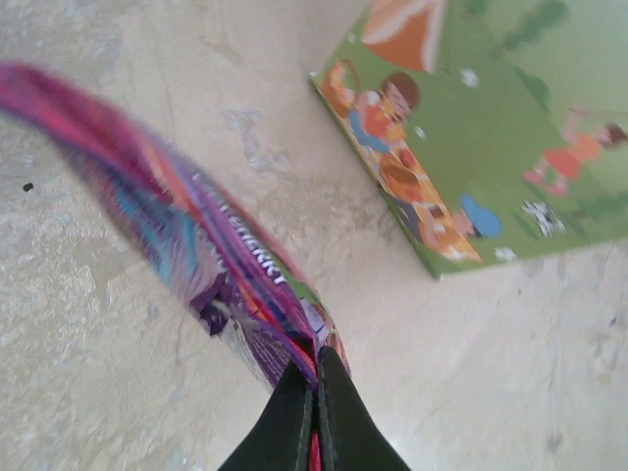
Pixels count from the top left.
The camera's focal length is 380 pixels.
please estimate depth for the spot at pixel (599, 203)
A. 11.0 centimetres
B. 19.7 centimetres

B

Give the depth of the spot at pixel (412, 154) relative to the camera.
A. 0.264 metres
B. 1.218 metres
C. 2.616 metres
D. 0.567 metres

A

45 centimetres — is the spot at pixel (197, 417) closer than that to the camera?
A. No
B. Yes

B

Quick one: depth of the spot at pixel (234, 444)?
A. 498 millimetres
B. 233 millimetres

B

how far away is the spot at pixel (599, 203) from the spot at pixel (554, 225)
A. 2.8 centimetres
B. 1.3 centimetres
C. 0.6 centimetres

A

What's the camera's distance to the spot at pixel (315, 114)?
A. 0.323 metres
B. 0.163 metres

A

